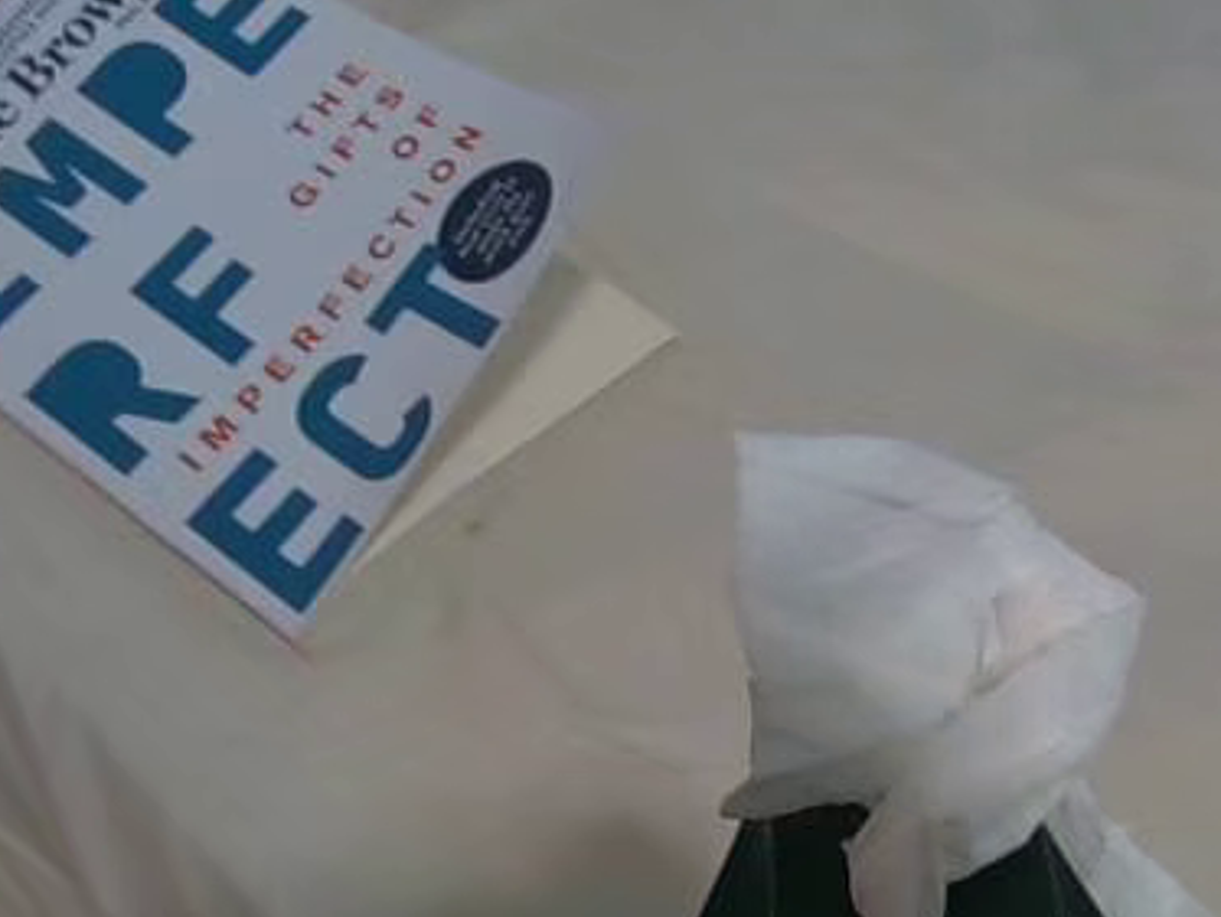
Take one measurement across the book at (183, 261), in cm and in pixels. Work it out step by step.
Actual span ≈ 13.8 cm
Opposite edges: (43, 439), (373, 22)
Span in the image = sqrt((373 - 43)^2 + (439 - 22)^2) = 532 px
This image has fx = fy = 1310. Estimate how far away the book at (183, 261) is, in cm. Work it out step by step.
Distance = focal length * actual span / span in the image = 1310 * 13.8 / 532 = 34.0 cm
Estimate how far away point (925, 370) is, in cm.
38.7
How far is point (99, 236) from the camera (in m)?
0.330
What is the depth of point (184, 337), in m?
0.317
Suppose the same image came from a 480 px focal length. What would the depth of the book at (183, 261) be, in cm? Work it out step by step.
Distance = focal length * actual span / span in the image = 480 * 13.8 / 532 = 12.5 cm
